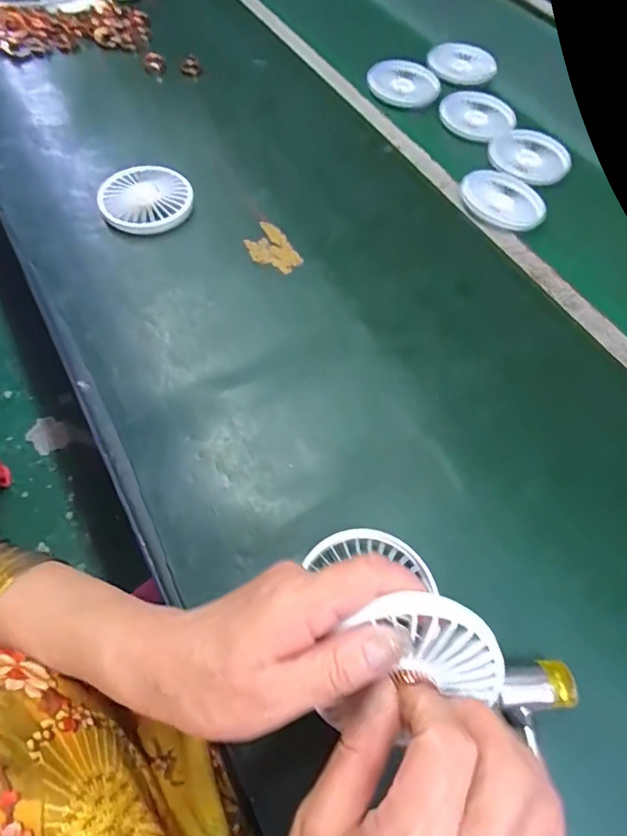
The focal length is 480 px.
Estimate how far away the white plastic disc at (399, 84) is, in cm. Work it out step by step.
Endpoints: (367, 84), (440, 84)
Actual size: about 9.7 cm
Size in pixels = 440 - 367 = 73 px
Depth = focal length * actual size / size in pixels = 480 * 9.7 / 73 = 63.8 cm
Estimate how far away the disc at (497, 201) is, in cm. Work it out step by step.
Endpoints: (460, 181), (545, 220)
Actual size: about 10.0 cm
Size in pixels = sqrt((545 - 460)^2 + (220 - 181)^2) = 94 px
Depth = focal length * actual size / size in pixels = 480 * 10.0 / 94 = 51.1 cm
